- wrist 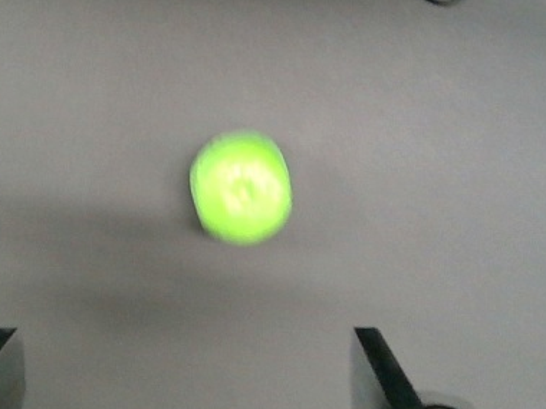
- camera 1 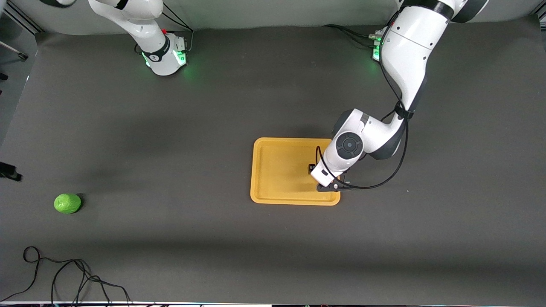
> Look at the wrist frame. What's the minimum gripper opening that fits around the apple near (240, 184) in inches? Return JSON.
{"value_in": 2.5}
